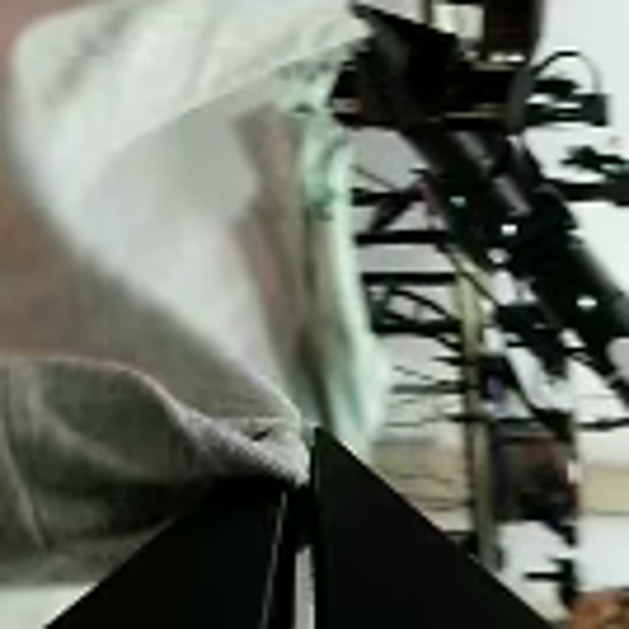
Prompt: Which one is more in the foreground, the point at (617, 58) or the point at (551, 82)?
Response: The point at (551, 82), I think.

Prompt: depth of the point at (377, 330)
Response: 9.7 feet, roughly.

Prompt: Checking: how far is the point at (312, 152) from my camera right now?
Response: Around 3.2 feet.

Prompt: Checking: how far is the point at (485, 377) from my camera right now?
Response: Close to 9.6 feet.

